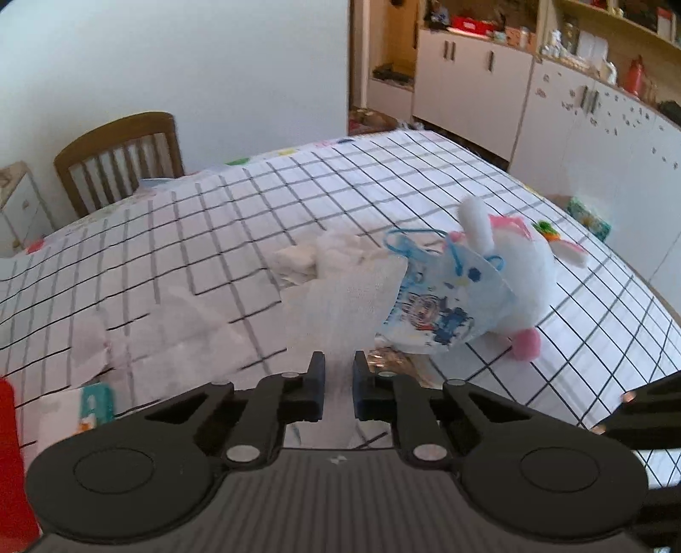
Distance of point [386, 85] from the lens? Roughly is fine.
97 inches
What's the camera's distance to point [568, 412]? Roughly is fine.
8 inches
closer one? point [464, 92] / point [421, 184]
point [421, 184]
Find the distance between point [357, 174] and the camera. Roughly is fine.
17 inches
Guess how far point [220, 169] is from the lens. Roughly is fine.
18 inches
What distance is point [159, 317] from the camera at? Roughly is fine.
10 inches
